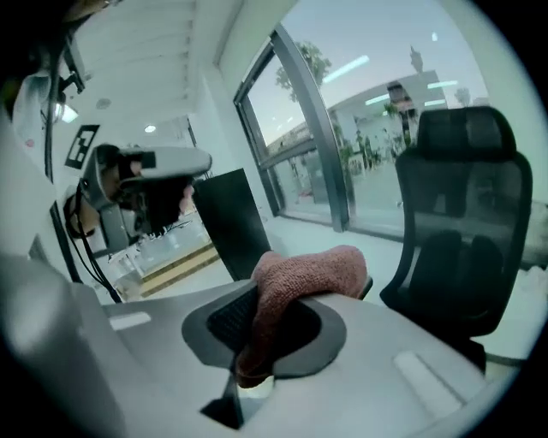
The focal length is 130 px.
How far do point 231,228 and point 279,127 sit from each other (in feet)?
3.155

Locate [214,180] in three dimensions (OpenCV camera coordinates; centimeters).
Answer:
(-37.6, -22.8, 79.7)

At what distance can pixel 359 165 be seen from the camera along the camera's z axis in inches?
27.00

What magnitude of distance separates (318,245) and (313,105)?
3.088ft

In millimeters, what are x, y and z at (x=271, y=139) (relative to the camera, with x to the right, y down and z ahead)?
(3, -761, 1191)

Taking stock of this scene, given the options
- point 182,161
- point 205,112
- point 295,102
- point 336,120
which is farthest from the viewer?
point 205,112

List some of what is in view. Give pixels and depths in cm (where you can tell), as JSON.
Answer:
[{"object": "cloth", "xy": [294, 291], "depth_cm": 7.4}, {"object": "chair", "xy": [467, 230]}]

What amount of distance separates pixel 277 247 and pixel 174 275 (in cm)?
176.0

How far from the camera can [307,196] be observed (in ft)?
4.093

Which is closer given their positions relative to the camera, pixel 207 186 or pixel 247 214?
pixel 207 186

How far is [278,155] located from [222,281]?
1570mm

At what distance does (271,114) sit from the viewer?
100.4 cm

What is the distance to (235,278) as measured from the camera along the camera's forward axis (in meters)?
0.956

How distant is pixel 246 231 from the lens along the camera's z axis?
0.961 m

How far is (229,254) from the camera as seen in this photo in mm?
904

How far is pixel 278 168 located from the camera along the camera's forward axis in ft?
4.697

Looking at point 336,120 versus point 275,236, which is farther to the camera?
point 275,236

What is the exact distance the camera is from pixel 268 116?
105.3 cm
